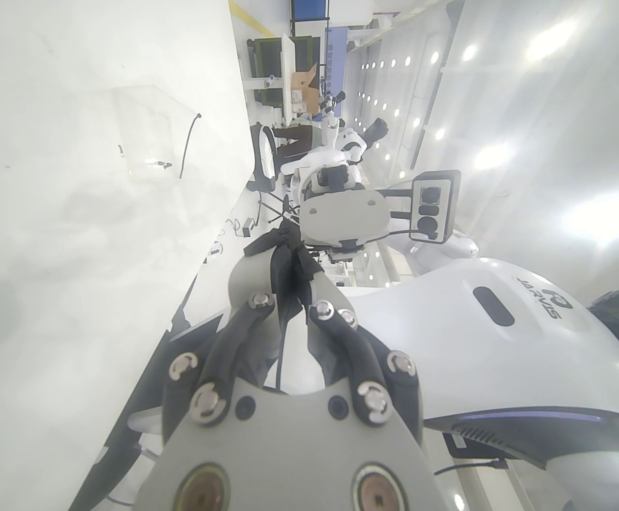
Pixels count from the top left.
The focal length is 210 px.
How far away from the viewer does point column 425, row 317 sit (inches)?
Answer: 14.3 inches
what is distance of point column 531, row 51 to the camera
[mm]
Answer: 2929 millimetres
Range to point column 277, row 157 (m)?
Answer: 2.516 metres
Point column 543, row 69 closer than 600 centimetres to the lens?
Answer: Yes
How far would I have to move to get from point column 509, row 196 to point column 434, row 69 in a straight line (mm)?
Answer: 2952 millimetres
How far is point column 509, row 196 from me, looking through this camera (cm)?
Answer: 336.3 centimetres
